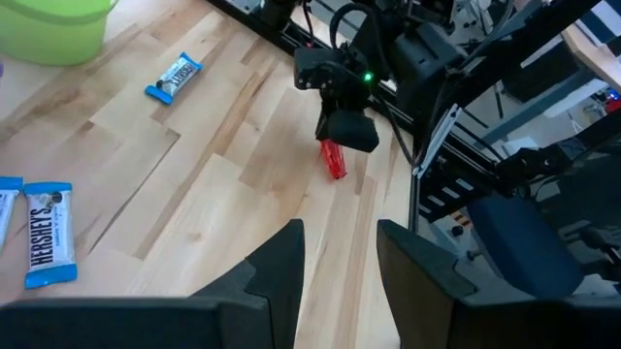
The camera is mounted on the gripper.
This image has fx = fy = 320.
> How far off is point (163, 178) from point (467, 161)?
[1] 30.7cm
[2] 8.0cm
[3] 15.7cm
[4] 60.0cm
4
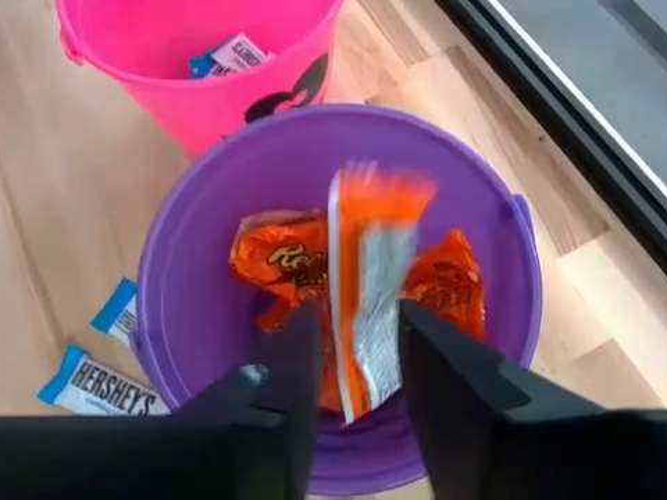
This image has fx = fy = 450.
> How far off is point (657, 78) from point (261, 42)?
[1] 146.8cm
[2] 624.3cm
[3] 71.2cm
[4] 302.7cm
1
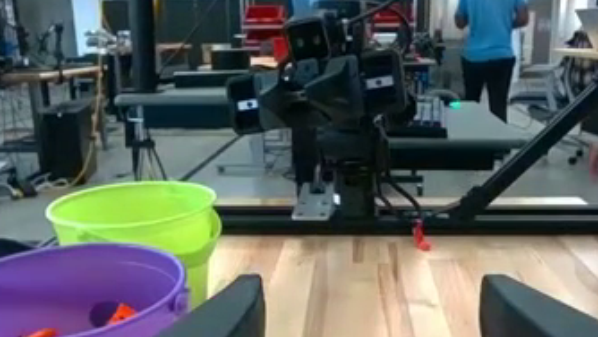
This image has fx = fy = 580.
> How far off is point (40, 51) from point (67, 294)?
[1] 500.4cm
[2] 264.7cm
1
